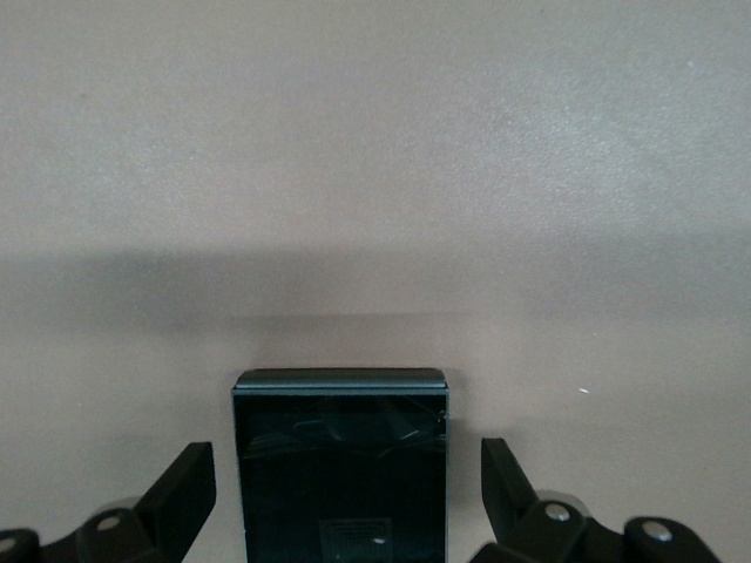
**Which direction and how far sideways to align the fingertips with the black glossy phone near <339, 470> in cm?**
left by 0.2

